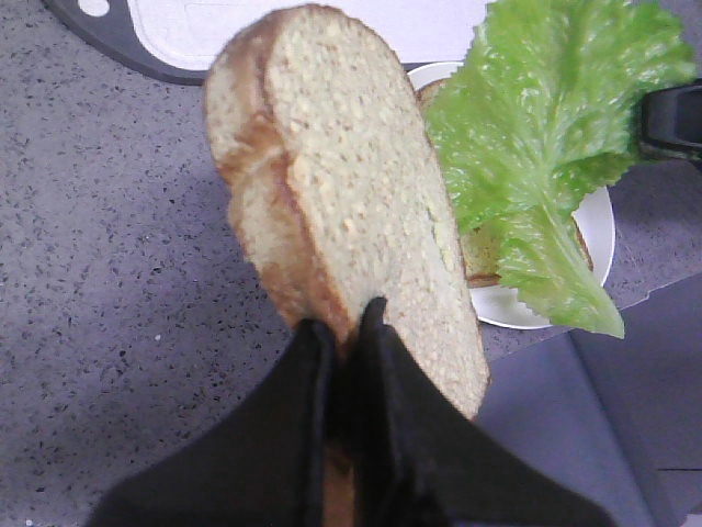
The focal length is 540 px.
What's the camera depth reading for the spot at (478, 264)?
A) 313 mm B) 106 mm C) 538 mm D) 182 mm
A) 313 mm
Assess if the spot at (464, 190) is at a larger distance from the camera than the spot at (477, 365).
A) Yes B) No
A) Yes
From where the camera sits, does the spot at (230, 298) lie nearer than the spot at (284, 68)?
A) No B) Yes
A) No
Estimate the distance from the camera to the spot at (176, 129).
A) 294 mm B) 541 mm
A) 294 mm
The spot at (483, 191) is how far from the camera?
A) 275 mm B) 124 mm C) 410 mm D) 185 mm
A) 275 mm
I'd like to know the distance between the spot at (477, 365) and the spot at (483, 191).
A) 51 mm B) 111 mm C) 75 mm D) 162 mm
B) 111 mm
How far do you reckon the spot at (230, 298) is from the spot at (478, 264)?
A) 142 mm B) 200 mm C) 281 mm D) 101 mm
A) 142 mm
